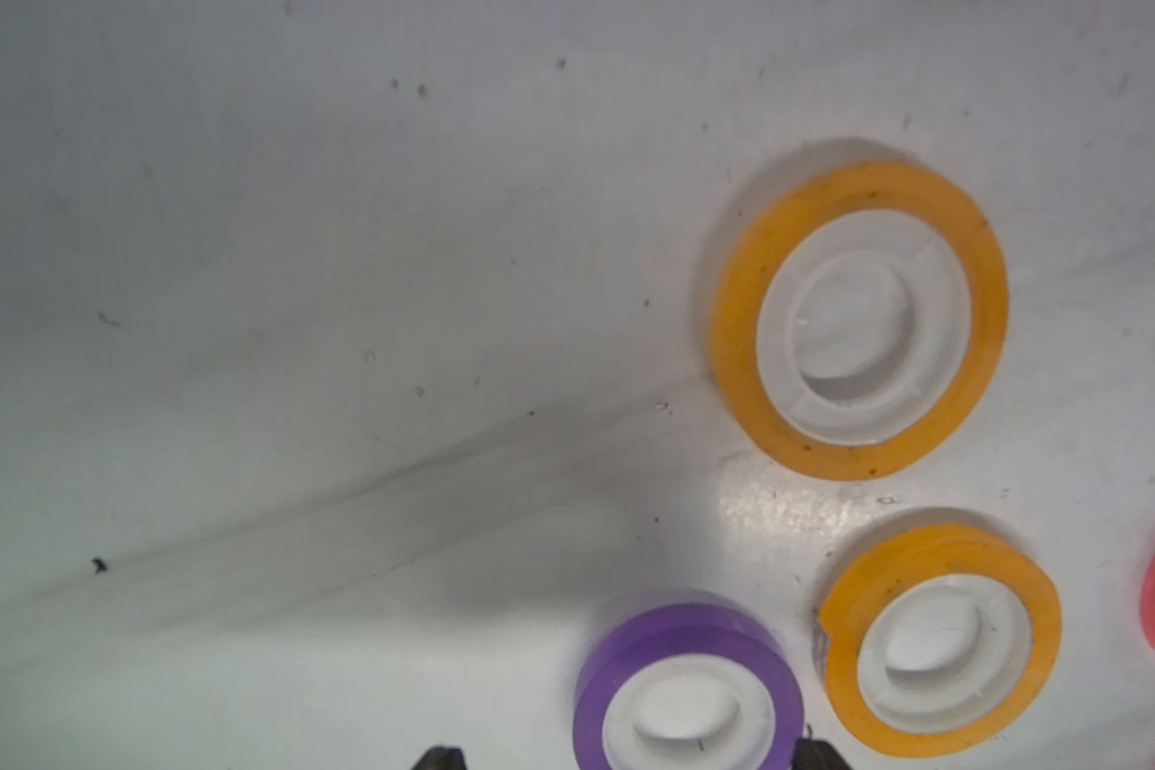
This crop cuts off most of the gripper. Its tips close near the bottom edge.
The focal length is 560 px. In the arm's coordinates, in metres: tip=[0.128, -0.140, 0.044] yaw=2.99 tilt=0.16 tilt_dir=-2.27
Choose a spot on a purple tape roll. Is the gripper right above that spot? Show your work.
Purple tape roll: at (693, 634)
Going straight down, the gripper lands at: (594, 637)
Offset right in the image ≈ 0.021 m
Offset up in the image ≈ 0.002 m
Image right, in the arm's axes = (cos(yaw), sin(yaw)) = (cos(2.99), sin(2.99)) = (-0.989, 0.151)
Image up, in the arm's axes = (-sin(yaw), cos(yaw)) = (-0.151, -0.989)
Move = offset right * image right + offset up * image up = 0.021 * (-0.989, 0.151) + 0.002 * (-0.151, -0.989) = (-0.021, 0.001) m
New position = tip + move = (0.128, -0.140) + (-0.021, 0.001) = (0.107, -0.139) m
Distance to move = sqrt((-0.021)^2 + 0.001^2) = 0.021 m
Lined up (within 0.02 m)? 0.021 >= 0.02, so no
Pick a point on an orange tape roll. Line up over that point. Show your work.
Orange tape roll: at (915, 700)
Going straight down, the gripper lands at: (594, 637)
Offset right in the image ≈ 0.079 m
Offset up in the image ≈ -0.022 m
Image right, in the arm's axes = (cos(yaw), sin(yaw)) = (cos(2.99), sin(2.99)) = (-0.989, 0.151)
Image up, in the arm's axes = (-sin(yaw), cos(yaw)) = (-0.151, -0.989)
Move = offset right * image right + offset up * image up = 0.079 * (-0.989, 0.151) + (-0.022) * (-0.151, -0.989) = (-0.075, 0.034) m
New position = tip + move = (0.128, -0.140) + (-0.075, 0.034) = (0.053, -0.106) m
Distance to move = sqrt((-0.075)^2 + 0.034^2) = 0.082 m
Lined up before the move (within 0.02 m)? 0.082 >= 0.02, so no
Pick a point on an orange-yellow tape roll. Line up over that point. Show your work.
Orange-yellow tape roll: at (937, 551)
Going straight down, the gripper lands at: (594, 637)
Offset right in the image ≈ 0.074 m
Offset up in the image ≈ 0.018 m
Image right, in the arm's axes = (cos(yaw), sin(yaw)) = (cos(2.99), sin(2.99)) = (-0.989, 0.151)
Image up, in the arm's axes = (-sin(yaw), cos(yaw)) = (-0.151, -0.989)
Move = offset right * image right + offset up * image up = 0.074 * (-0.989, 0.151) + 0.018 * (-0.151, -0.989) = (-0.076, -0.007) m
New position = tip + move = (0.128, -0.140) + (-0.076, -0.007) = (0.052, -0.147) m
Distance to move = sqrt((-0.076)^2 + (-0.007)^2) = 0.076 m
Lined up before the move (within 0.02 m)? 0.076 >= 0.02, so no
